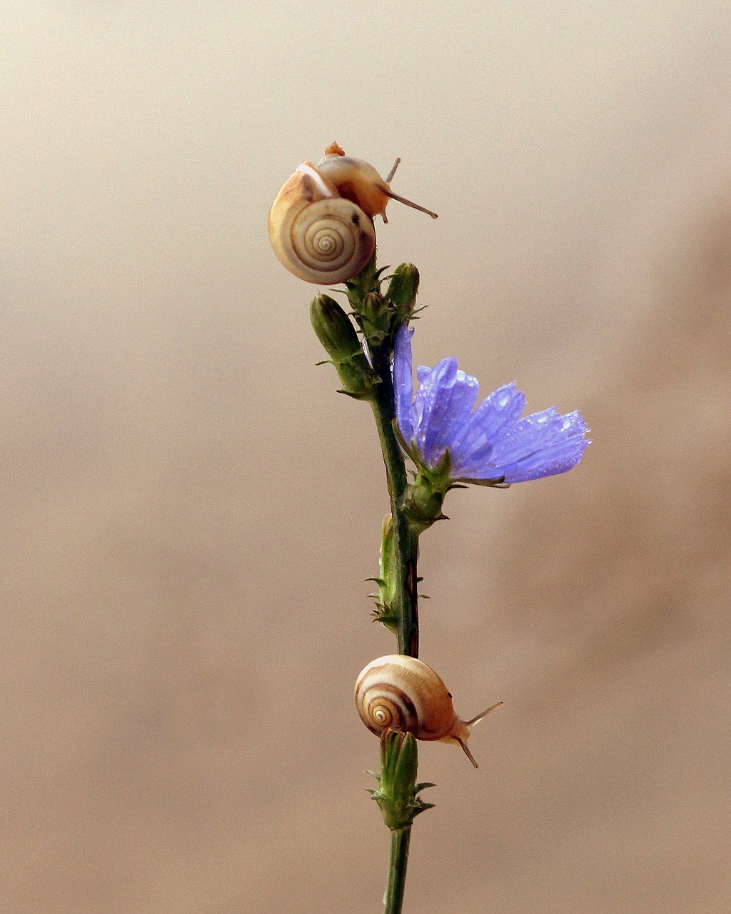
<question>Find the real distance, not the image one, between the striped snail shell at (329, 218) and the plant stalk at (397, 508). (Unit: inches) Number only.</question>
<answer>1.5</answer>
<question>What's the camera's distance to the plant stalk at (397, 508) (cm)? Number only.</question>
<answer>19.2</answer>
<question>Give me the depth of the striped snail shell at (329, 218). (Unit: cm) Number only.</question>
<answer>18.4</answer>
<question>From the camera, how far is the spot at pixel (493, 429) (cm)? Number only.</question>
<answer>19.3</answer>
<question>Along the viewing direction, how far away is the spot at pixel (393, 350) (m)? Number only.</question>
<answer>0.192</answer>
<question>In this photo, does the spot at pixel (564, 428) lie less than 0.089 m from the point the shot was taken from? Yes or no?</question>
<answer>No.</answer>
